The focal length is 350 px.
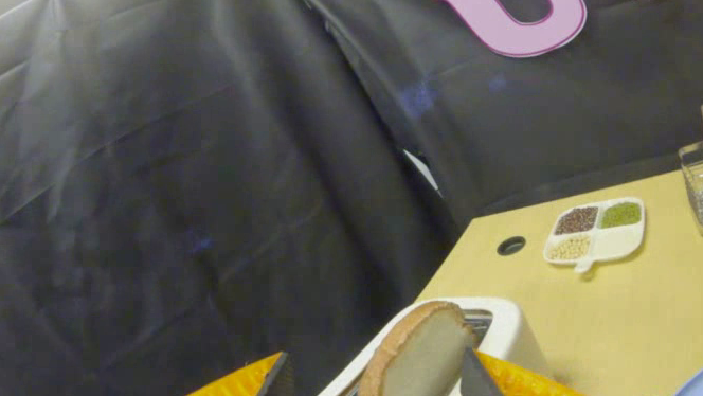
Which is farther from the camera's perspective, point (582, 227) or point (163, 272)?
point (163, 272)

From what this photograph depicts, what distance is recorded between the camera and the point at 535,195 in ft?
2.554

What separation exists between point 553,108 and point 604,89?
0.135 m

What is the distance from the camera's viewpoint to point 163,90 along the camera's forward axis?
679mm

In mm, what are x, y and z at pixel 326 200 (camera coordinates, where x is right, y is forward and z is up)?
(-58, 803, -6)

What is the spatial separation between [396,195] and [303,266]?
309mm

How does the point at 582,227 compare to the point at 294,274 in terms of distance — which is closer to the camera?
the point at 582,227

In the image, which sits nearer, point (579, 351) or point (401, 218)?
point (579, 351)

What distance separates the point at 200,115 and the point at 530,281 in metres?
0.746

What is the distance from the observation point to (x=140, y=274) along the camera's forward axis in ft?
1.915

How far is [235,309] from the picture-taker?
0.660 meters

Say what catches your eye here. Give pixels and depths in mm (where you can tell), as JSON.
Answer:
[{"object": "pale wooden table", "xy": [678, 303]}, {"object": "divided seed dish", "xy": [595, 233], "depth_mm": 428}]

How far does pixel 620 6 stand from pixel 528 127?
41.4 centimetres

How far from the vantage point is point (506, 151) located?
787 millimetres

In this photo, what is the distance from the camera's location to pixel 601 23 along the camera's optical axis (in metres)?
0.476

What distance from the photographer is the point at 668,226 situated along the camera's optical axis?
1.115 ft

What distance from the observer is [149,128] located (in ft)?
2.142

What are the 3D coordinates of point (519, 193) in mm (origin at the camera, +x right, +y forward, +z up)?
(425, 812, 19)
